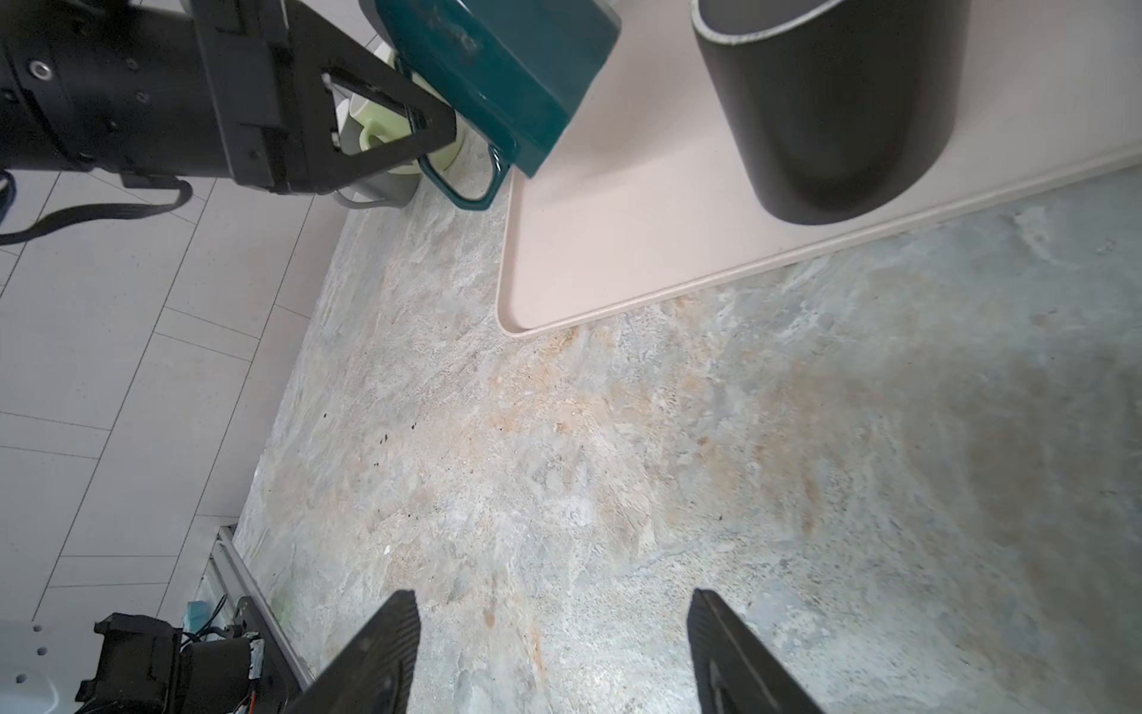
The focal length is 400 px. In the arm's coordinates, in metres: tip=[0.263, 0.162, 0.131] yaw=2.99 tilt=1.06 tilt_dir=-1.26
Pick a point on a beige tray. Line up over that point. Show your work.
Beige tray: pixel (640, 221)
Where the gripper would land: (724, 593)
Gap right in the image ~ -0.018 m
Gap up in the image ~ 0.213 m
Image right, in the arm's axes = (cos(yaw), sin(yaw)) = (cos(2.99), sin(2.99)) = (-0.989, 0.151)
Image up, in the arm's axes = (-sin(yaw), cos(yaw)) = (-0.151, -0.989)
Move = gap right * image right + gap up * image up = -0.018 * (-0.989, 0.151) + 0.213 * (-0.151, -0.989) = (-0.014, -0.213) m
Target = tip + move = (0.263, 0.162) + (-0.014, -0.213) = (0.249, -0.051) m
Distance to move = sqrt((-0.014)**2 + (-0.213)**2) = 0.213 m
Lined up to begin with (within 0.02 m)? 0.213 >= 0.02, so no
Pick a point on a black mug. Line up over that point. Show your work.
Black mug: pixel (834, 78)
Where the gripper would land: (724, 593)
Gap right in the image ~ 0.088 m
Gap up in the image ~ 0.150 m
Image right, in the arm's axes = (cos(yaw), sin(yaw)) = (cos(2.99), sin(2.99)) = (-0.989, 0.151)
Image up, in the arm's axes = (-sin(yaw), cos(yaw)) = (-0.151, -0.989)
Move = gap right * image right + gap up * image up = 0.088 * (-0.989, 0.151) + 0.150 * (-0.151, -0.989) = (-0.110, -0.135) m
Target = tip + move = (0.263, 0.162) + (-0.110, -0.135) = (0.153, 0.027) m
Distance to move = sqrt((-0.110)**2 + (-0.135)**2) = 0.174 m
Lined up to begin with (within 0.02 m)? 0.174 >= 0.02, so no
